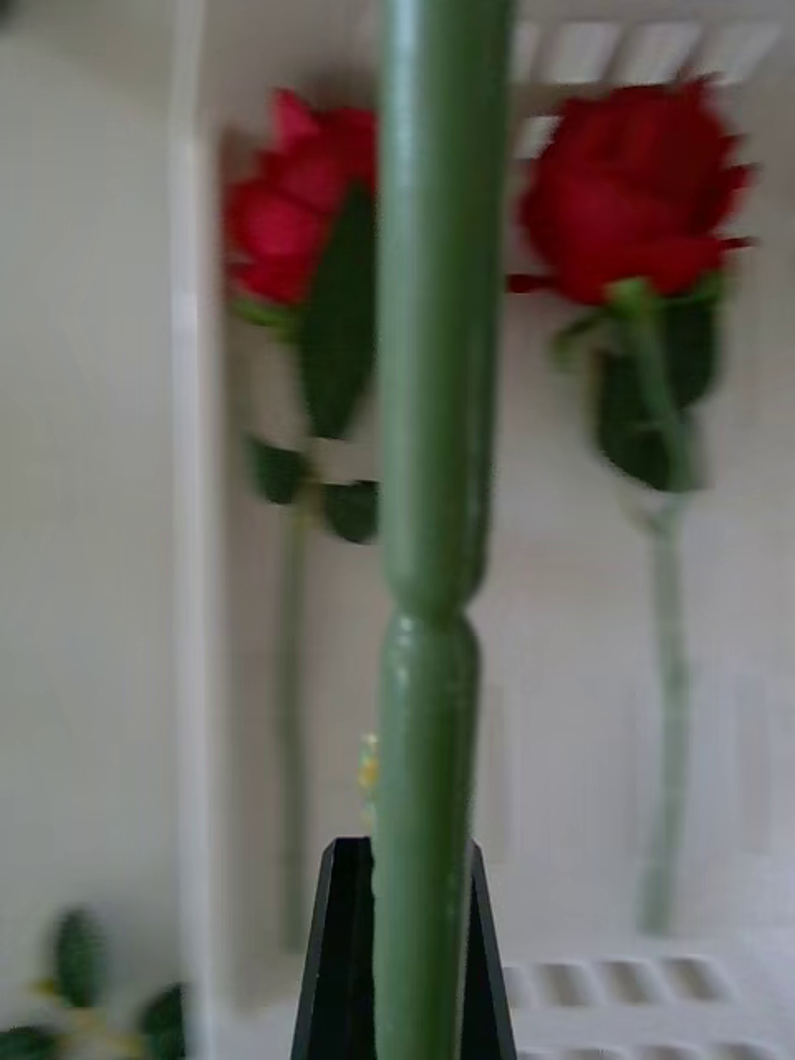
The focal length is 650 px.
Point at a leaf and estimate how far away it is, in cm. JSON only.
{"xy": [338, 325], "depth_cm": 21.9}
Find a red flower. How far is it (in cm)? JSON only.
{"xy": [280, 226], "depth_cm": 22.3}
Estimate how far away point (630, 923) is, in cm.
26.3
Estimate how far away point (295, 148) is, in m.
0.22
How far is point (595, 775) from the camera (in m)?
0.27
